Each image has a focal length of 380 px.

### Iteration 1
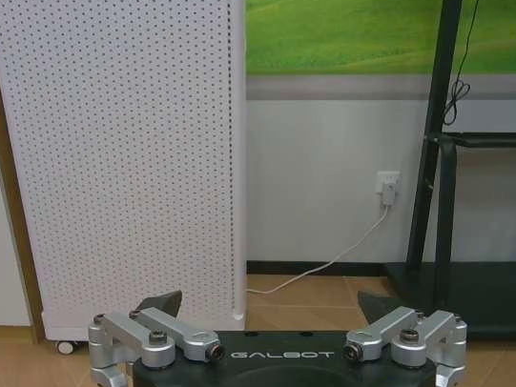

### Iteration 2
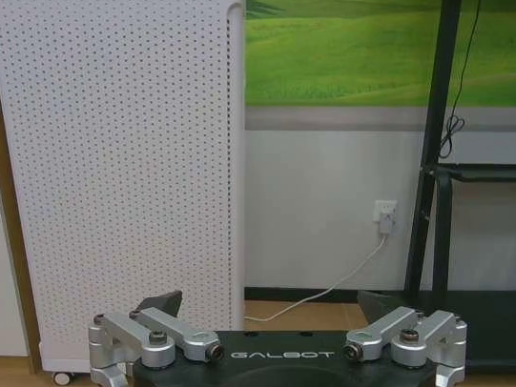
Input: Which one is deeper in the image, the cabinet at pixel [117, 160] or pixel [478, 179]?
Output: Pixel [478, 179].
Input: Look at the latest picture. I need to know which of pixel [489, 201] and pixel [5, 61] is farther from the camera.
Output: Pixel [489, 201].
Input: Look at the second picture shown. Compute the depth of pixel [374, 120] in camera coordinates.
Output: 136.4 cm.
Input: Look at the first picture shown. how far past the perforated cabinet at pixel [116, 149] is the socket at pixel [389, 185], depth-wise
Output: 52.3 cm.
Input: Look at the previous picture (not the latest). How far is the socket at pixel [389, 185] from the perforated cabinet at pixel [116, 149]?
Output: 97.9 cm.
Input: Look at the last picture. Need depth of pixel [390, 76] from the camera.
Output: 132.7 cm.
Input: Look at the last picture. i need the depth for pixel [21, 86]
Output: 84.8 cm.
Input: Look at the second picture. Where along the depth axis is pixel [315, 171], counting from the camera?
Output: 141.3 cm.
